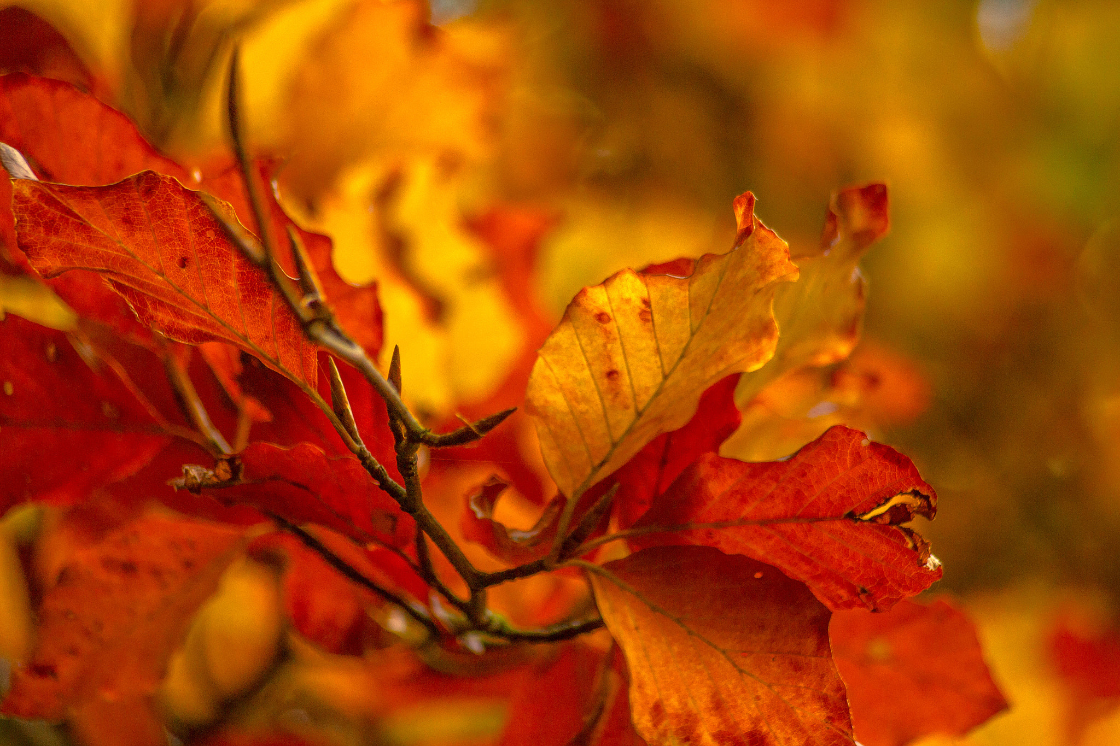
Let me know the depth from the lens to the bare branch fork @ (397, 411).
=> Approximately 20.0 cm
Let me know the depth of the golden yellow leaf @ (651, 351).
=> Approximately 22.4 cm
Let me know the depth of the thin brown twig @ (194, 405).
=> Approximately 28.4 cm
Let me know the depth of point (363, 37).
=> Approximately 39.1 cm
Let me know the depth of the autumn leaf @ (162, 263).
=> Approximately 21.8 cm
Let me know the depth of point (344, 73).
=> Approximately 39.4 cm
